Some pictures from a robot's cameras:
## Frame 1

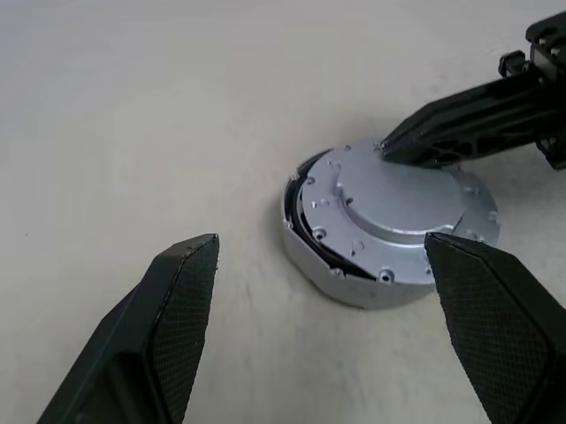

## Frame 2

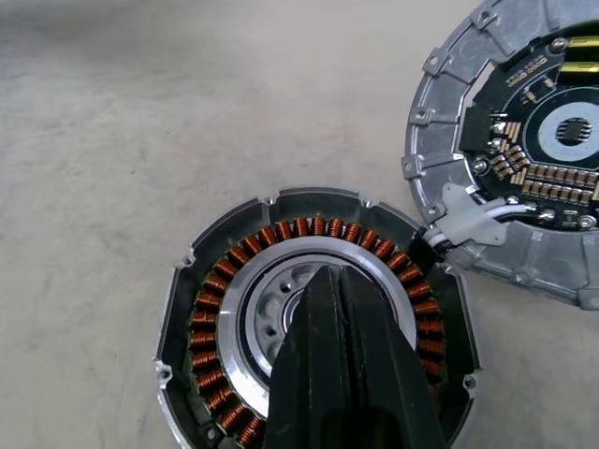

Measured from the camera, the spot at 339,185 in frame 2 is 6in away.
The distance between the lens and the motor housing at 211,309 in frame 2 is 4in.
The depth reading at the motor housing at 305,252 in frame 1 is 6in.
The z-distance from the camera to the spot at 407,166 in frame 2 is 5in.
